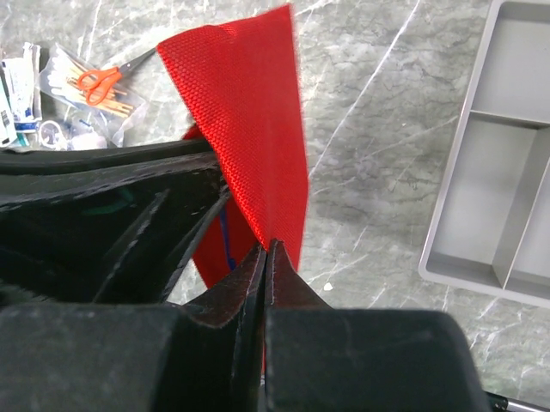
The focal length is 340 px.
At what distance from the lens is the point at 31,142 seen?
41.7cm

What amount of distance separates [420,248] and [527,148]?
127 mm

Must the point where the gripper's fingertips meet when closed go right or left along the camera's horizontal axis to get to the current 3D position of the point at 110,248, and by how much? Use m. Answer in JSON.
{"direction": "left", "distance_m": 0.056}

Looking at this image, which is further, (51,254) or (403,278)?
(403,278)

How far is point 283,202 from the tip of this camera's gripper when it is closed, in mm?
20

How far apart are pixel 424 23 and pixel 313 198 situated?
0.19m

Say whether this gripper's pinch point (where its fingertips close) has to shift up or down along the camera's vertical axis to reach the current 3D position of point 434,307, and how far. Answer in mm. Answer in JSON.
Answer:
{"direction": "down", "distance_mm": 87}

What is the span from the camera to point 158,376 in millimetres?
30

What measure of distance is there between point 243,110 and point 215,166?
1.09 inches

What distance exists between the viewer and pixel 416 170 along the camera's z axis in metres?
0.32

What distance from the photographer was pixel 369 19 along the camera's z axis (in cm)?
30.0

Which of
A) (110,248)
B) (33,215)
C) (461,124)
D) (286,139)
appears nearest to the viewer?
(33,215)

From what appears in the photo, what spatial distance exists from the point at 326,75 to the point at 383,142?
0.274 ft

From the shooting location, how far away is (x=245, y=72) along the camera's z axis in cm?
12.4

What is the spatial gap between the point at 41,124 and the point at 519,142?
509mm

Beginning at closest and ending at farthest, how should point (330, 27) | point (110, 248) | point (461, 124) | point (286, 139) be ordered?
point (110, 248)
point (286, 139)
point (461, 124)
point (330, 27)

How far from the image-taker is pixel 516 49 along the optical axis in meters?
0.28

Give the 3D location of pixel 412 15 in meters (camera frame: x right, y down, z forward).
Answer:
(0.114, -0.164, 0.292)

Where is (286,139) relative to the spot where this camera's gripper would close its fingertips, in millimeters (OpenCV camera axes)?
(8, -49, 13)

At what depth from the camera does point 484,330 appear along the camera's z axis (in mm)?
333

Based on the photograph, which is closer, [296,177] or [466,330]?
[296,177]

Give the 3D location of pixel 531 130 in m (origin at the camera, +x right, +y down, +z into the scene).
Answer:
(0.215, -0.064, 0.286)

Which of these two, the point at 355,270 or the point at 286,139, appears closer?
the point at 286,139

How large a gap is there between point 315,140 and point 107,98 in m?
0.24

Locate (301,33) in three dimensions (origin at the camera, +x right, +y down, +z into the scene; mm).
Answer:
(19, -161, 318)

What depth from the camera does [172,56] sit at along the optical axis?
9.9 centimetres

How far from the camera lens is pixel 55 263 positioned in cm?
11.1
